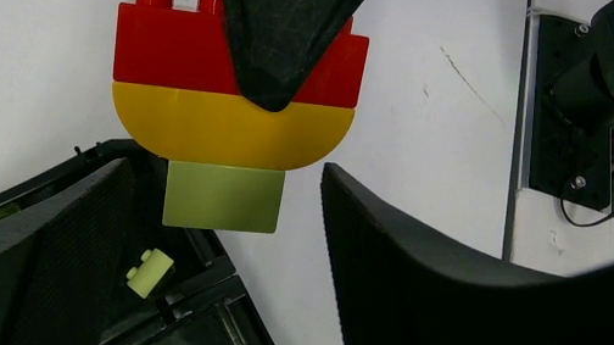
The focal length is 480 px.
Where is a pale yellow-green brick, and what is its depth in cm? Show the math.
Pixel: (148, 274)
Edges: (134, 289), (163, 253)
Span in pixels = √((163 - 134)² + (289 - 253)²) = 46 px
Actual span ≈ 3.1 cm
Distance = focal length × actual span / span in pixels = 480 × 3.1 / 46 = 32.3 cm
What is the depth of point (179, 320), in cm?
29.8
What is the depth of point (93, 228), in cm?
11.5
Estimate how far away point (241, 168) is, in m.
0.125
